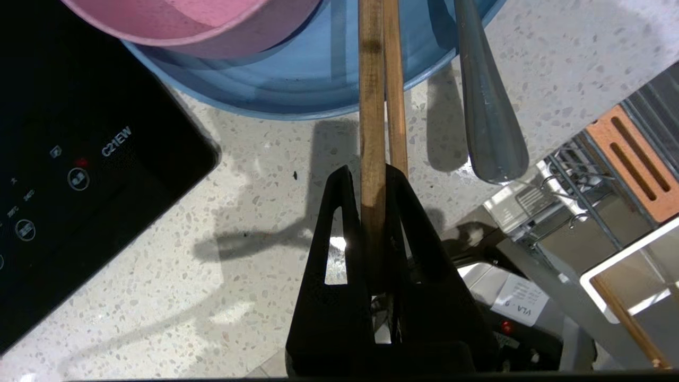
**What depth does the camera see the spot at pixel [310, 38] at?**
6.4 inches, roughly.

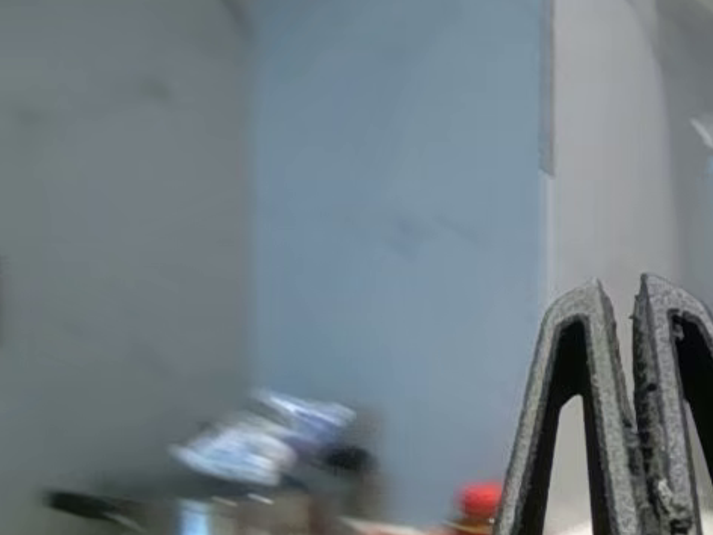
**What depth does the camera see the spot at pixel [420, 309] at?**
43.9 inches, roughly.

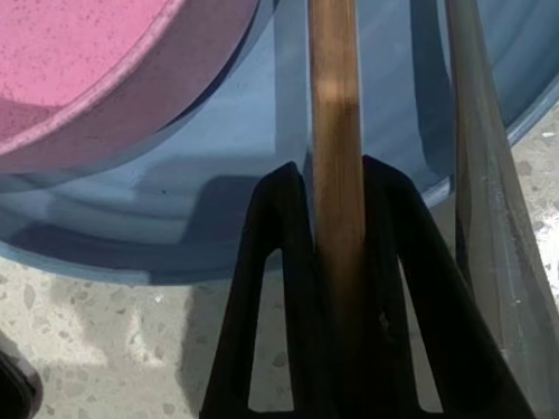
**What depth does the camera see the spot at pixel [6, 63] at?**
6.6 inches, roughly.

